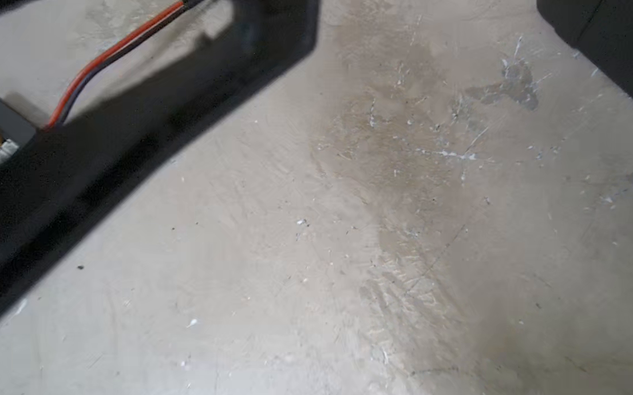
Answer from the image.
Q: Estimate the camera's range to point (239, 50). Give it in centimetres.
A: 6 centimetres
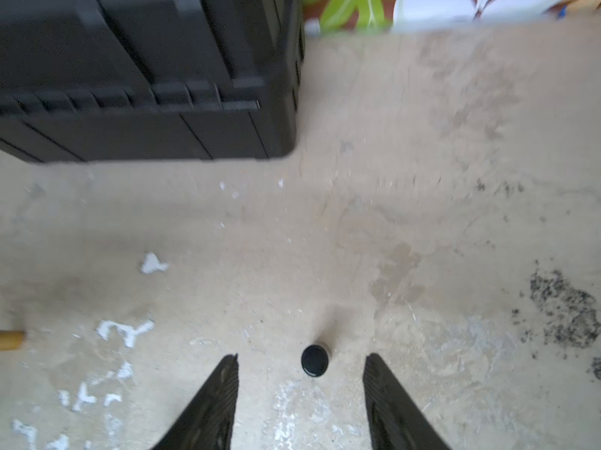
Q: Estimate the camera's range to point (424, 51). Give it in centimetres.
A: 33 centimetres
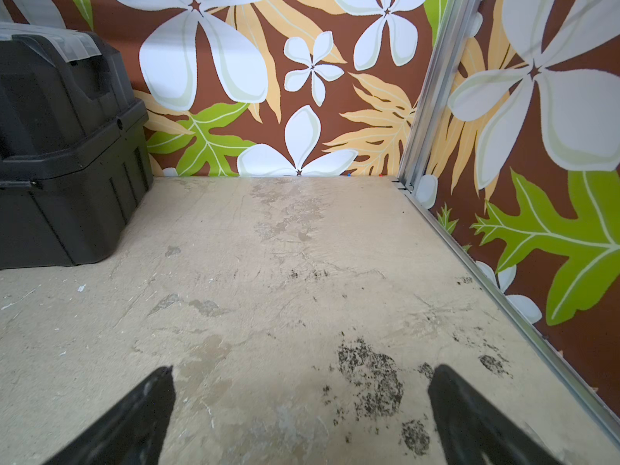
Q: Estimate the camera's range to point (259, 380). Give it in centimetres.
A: 20 centimetres
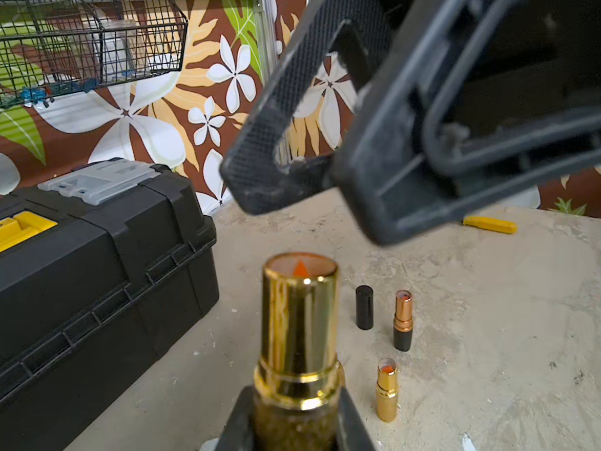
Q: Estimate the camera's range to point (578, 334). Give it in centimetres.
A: 37 centimetres
